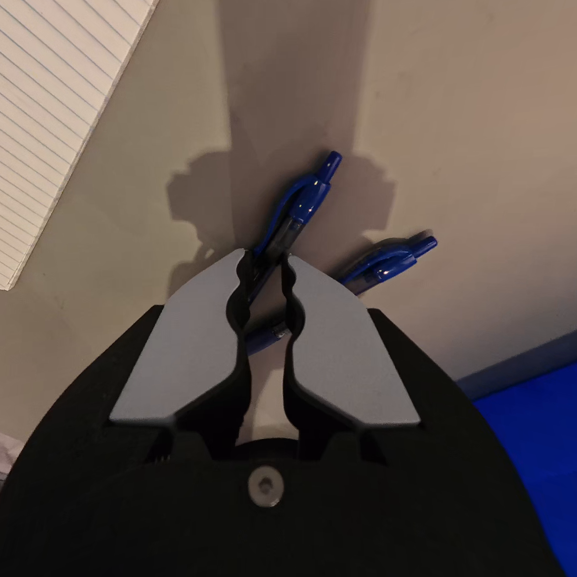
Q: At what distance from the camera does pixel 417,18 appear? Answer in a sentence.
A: Along the camera's viewing axis, pixel 417,18 is 0.093 metres out.
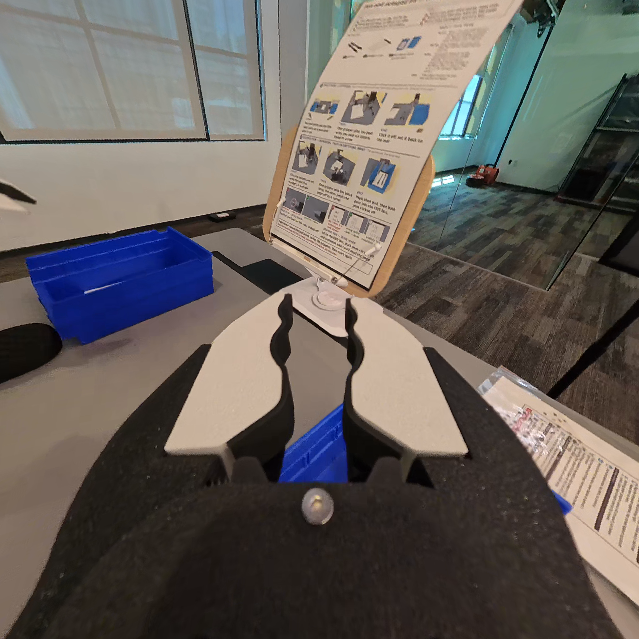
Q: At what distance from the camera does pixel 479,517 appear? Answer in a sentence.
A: Along the camera's viewing axis, pixel 479,517 is 0.048 metres out.
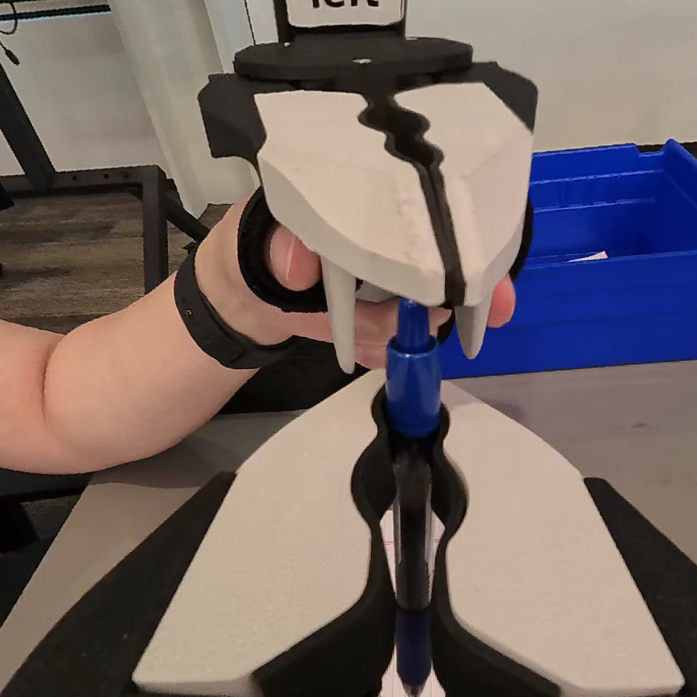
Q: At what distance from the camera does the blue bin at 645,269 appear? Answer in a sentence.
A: Along the camera's viewing axis, the blue bin at 645,269 is 0.359 metres out.
